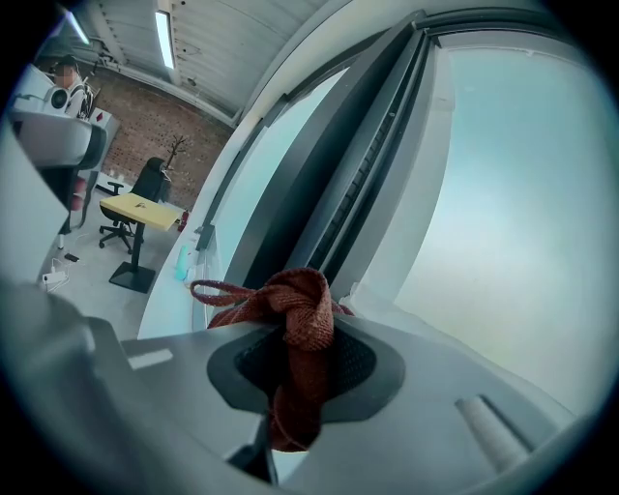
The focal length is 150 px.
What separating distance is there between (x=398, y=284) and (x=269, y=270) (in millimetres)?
144

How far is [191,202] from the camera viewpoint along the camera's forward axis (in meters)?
2.852

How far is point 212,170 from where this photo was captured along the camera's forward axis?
2.057 m

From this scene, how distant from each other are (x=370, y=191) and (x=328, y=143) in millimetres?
69

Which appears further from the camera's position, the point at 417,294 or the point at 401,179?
the point at 401,179

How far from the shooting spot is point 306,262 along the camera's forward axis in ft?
0.433

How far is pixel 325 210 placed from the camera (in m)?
0.136

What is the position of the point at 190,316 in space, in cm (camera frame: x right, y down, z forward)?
(-77.8, 49.2, 74.8)

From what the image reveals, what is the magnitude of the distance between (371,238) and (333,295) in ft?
0.255

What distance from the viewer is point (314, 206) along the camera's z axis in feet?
0.489

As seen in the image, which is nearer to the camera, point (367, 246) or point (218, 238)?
point (367, 246)

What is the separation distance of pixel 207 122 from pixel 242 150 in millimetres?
1889

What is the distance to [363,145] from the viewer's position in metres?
0.128

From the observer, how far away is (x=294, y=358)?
74 mm

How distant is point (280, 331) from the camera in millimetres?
79

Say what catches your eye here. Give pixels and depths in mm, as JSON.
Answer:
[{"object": "cloth", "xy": [301, 330], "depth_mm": 75}]

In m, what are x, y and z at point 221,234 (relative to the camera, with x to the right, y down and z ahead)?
(-0.652, -0.059, 1.015)

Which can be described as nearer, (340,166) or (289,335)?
(289,335)
